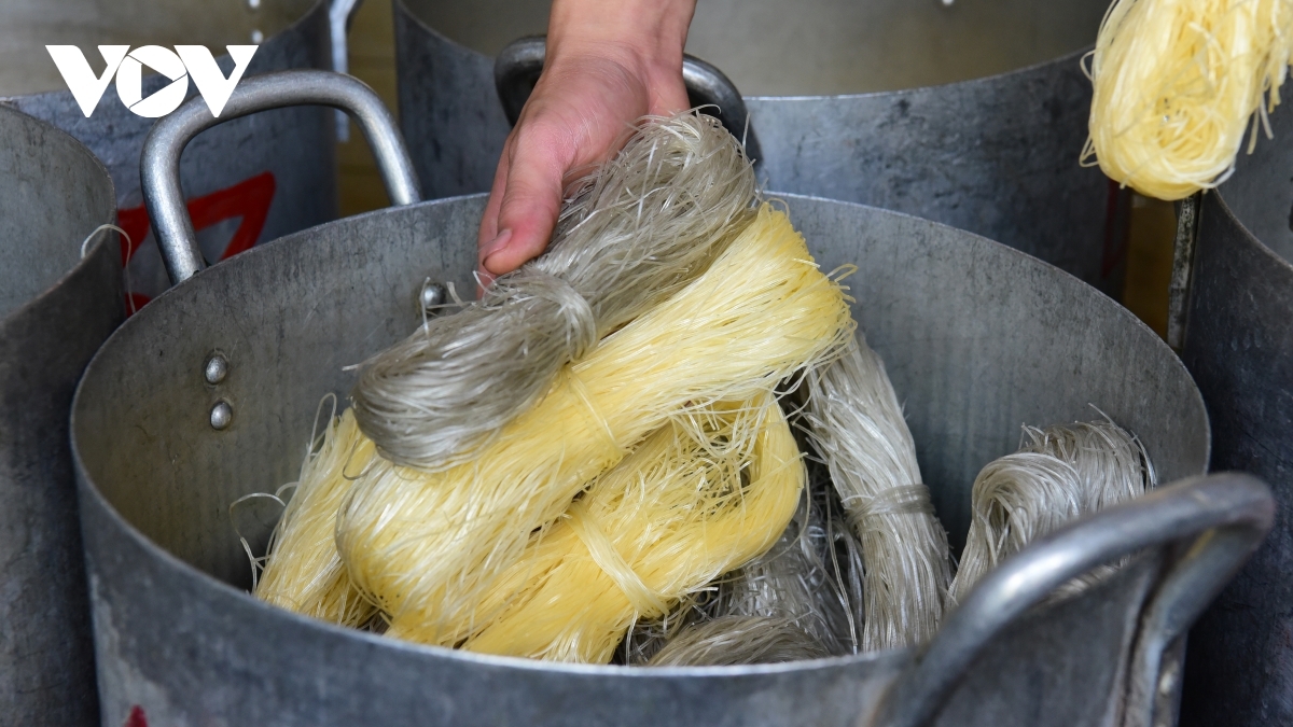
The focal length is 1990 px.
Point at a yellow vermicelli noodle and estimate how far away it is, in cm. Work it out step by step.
Location: (640, 540)
Opposite edges: (415, 641), (791, 435)
Apparent size = √((791 - 415)² + (641 - 435)²) = 429 px
True size ≈ 19.4 cm
Distance = focal length · true size / apparent size = 1990 · 19.4 / 429 = 90.0 cm
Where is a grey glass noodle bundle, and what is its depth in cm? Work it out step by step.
Location: (560, 295)
Opposite edges: (377, 446), (738, 148)
Apparent size = √((738 - 377)² + (446 - 148)²) = 468 px
True size ≈ 20.6 cm
Distance = focal length · true size / apparent size = 1990 · 20.6 / 468 = 87.6 cm
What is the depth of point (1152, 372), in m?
0.866
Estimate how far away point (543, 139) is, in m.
0.956
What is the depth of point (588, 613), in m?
0.870
